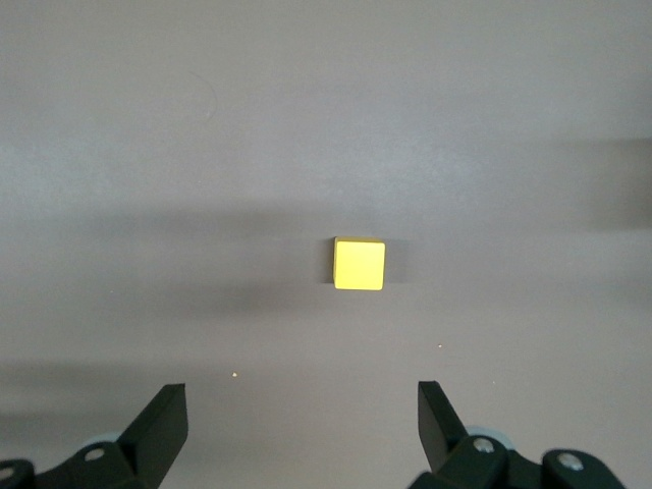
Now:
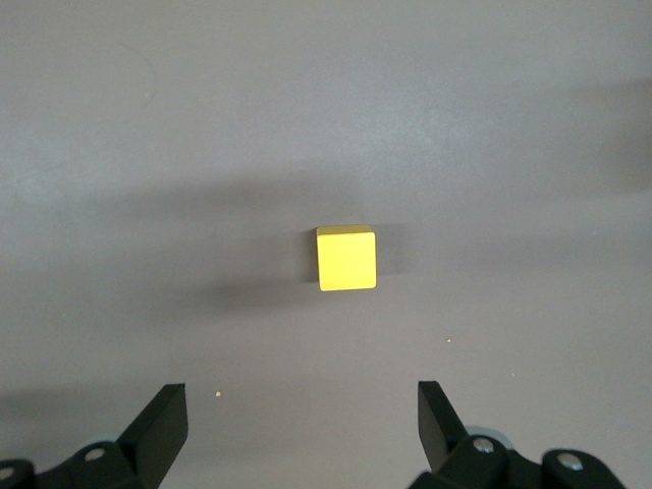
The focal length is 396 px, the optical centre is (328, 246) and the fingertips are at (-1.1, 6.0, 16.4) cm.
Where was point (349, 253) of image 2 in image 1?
[362, 258]
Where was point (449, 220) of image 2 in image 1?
[448, 241]
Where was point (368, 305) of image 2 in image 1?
[372, 307]
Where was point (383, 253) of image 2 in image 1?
[390, 263]
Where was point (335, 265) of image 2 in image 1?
[349, 268]
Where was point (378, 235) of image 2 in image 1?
[387, 247]
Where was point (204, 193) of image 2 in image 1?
[243, 199]
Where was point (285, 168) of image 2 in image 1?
[314, 185]
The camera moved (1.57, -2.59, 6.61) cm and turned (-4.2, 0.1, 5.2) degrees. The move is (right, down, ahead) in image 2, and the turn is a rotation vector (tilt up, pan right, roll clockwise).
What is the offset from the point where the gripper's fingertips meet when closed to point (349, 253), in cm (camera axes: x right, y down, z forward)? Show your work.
In image 1: (362, 258)
Lens distortion: small
Without the rotation = (362, 258) rotated by (4.2, -0.1, -5.2) degrees = (361, 226)
Shift in y = 226 - 253 = -27 px
Pixels from centre = 226 - 246 = -20 px
Depth = (focal length × move down - pixels from centre × move ahead) / shift = (396 × (-2.59) - (-20) × 6.61) / (-27) = (-1025.64 - (-132.2)) / (-27) = -893.44 / (-27) = 33.1 cm
Right of the camera = (x - centre x) × depth / focal length = (349 - 328) × 33.1 / 396 = 1.8 cm
Down from the camera = (y - centre y) × depth / focal length = (253 - 246) × 33.1 / 396 = 0.6 cm
Offset = (right, down, depth) - fingertips = (1.8, 0.6, 33.1) - (-1.1, 6.0, 16.4) = (2.9, -5.4, 16.7) cm
Between the fingers? no
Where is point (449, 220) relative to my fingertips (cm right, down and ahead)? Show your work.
In image 1: (448, 241)
Lens distortion: small
Without the rotation = (448, 241) rotated by (4.2, -0.1, -5.2) degrees = (446, 201)
Shift in y = 201 - 220 = -19 px
Pixels from centre = 201 - 246 = -45 px
Depth = (focal length × move down - pixels from centre × move ahead) / shift = (396 × (-2.59) - (-45) × 6.61) / (-19) = (-1025.64 - (-297.45)) / (-19) = -728.19 / (-19) = 38.3 cm
Right of the camera = (x - centre x) × depth / focal length = (449 - 328) × 38.3 / 396 = 11.7 cm
Down from the camera = (y - centre y) × depth / focal length = (220 - 246) × 38.3 / 396 = -2.5 cm
Offset = (right, down, depth) - fingertips = (11.7, -2.5, 38.3) - (-1.1, 6.0, 16.4) = (12.8, -8.5, 21.9) cm
Between the fingers? no
